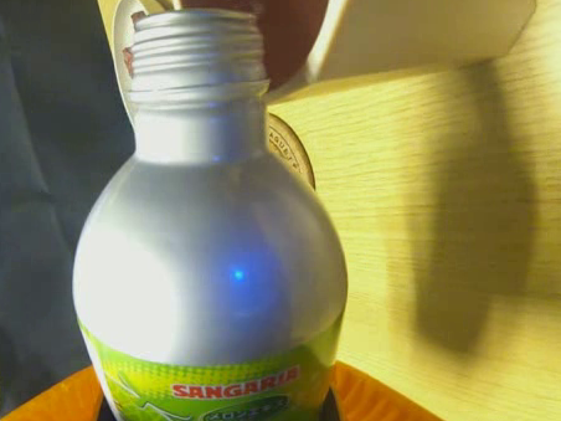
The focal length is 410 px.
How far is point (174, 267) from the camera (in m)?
0.07
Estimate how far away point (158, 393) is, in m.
0.08
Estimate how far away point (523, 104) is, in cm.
12.6
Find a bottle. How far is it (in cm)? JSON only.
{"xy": [206, 267], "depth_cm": 7.2}
